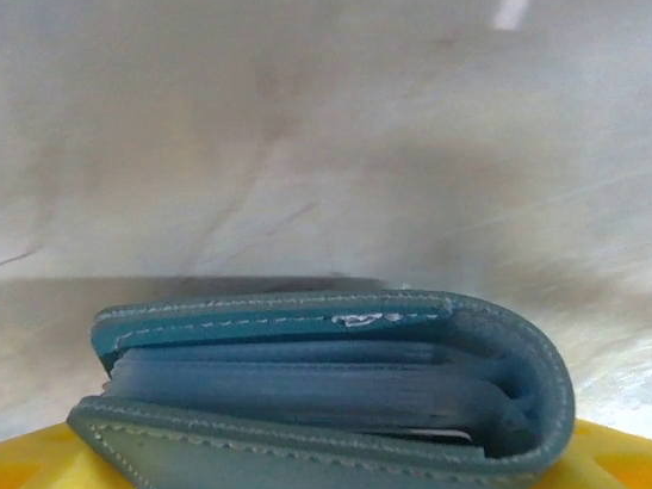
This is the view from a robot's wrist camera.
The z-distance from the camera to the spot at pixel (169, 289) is 82 mm.
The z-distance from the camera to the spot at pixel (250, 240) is 75 mm.
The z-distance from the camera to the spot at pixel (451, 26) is 54 mm.
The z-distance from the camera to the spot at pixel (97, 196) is 69 mm.
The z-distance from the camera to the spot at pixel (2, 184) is 67 mm.
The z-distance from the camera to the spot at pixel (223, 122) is 61 mm.
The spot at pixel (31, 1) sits 52 mm from the camera.
